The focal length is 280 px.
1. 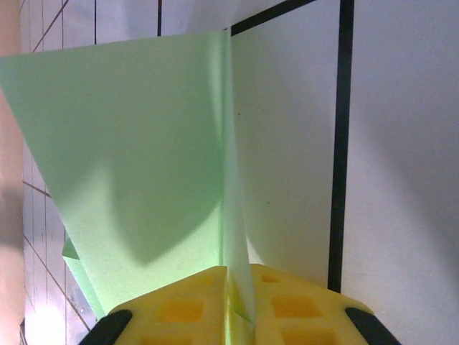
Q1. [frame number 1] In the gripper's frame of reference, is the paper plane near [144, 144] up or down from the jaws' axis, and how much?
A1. 3.7 cm up

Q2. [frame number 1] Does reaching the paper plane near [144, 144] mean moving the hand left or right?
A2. left

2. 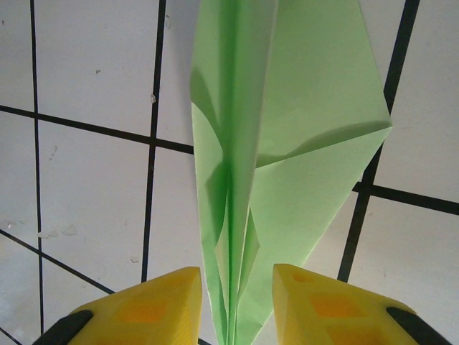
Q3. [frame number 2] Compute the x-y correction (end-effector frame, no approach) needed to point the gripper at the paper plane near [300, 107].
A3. 2.4 cm to the right; 4.8 cm up

